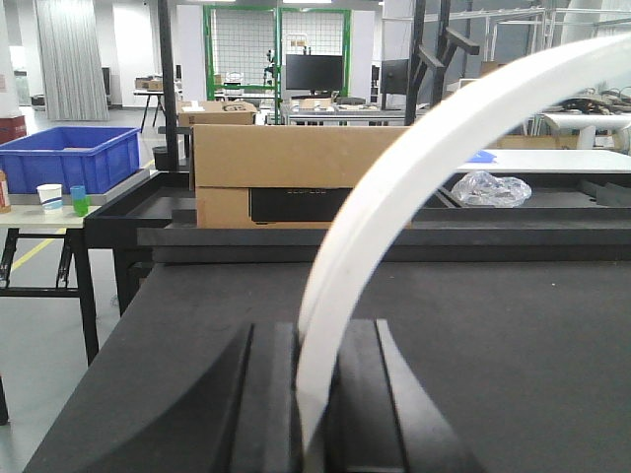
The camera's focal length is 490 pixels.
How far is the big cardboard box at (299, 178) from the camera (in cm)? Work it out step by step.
Actual size ≈ 20.4 cm
Endpoints: (299, 126), (299, 227)
Size in the image = 227 − 126 = 101 px
Depth = focal length × actual size ÷ size in the image = 490 × 20.4 ÷ 101 = 99.0 cm
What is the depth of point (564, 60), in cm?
7.9
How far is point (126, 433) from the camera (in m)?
0.546
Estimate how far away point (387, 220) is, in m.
0.080
